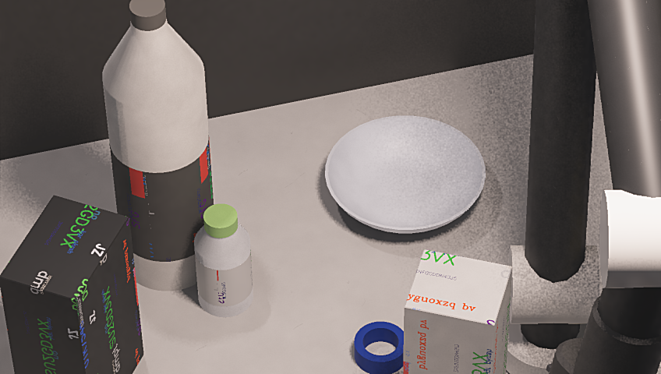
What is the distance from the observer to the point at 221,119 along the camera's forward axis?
2.367 m

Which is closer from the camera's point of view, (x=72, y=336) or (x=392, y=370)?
(x=72, y=336)

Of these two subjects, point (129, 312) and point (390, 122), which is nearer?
point (129, 312)

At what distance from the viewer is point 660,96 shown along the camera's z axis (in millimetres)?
1671

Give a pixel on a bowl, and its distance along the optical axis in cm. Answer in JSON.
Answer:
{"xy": [404, 174], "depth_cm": 230.5}

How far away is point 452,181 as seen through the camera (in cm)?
229.3

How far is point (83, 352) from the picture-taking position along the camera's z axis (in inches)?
79.12

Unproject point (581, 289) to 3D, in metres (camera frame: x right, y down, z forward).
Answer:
(0.214, 0.087, 2.054)

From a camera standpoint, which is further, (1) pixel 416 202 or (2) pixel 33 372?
(1) pixel 416 202

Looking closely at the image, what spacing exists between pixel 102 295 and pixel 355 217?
0.307 m

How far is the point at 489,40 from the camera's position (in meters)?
2.396

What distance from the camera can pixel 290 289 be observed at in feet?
7.250

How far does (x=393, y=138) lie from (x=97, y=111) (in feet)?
0.938

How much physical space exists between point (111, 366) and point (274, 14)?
406mm

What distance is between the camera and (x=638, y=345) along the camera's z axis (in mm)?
1688

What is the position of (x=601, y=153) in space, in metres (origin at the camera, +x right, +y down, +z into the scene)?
(0.262, -0.032, 2.327)

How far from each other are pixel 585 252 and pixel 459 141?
0.281 m

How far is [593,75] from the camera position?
1.948 metres
